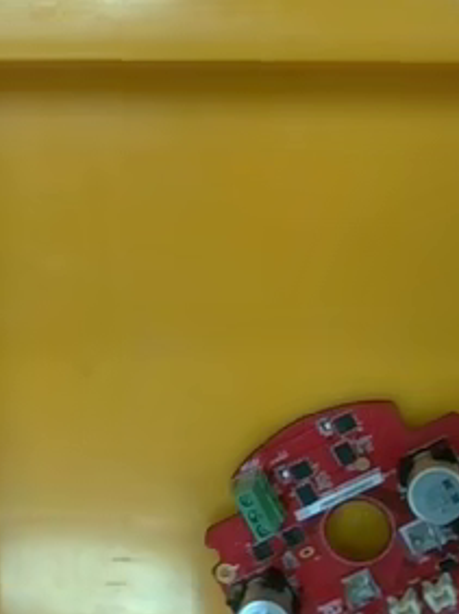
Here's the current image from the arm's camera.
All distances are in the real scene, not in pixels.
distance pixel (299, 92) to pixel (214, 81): 2.2 centimetres
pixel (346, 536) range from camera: 25.7 centimetres
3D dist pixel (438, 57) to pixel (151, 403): 13.5 centimetres
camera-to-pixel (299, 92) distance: 22.1 centimetres
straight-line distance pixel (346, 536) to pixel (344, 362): 5.4 centimetres
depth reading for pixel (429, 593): 24.6 centimetres
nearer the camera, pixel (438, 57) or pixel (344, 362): Pixel (438, 57)
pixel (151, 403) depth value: 25.1 centimetres
